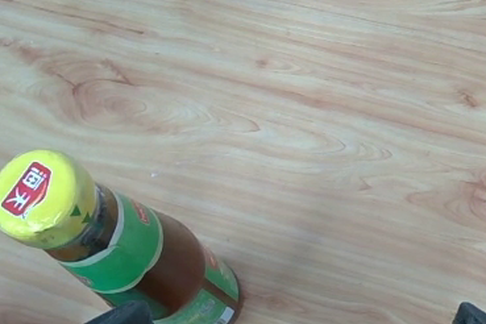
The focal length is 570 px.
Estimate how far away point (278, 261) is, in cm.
36.8
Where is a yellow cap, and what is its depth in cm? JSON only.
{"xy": [42, 189], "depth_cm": 18.5}
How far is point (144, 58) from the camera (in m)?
0.43
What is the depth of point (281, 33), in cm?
41.9
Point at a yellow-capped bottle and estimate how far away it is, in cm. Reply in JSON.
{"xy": [120, 245], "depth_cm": 21.8}
